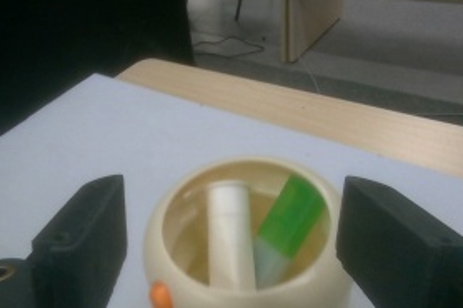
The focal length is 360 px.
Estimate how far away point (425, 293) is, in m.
0.070
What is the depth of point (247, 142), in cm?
36.0
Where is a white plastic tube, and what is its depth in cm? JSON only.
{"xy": [230, 252], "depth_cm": 17.8}
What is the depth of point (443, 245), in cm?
6.7
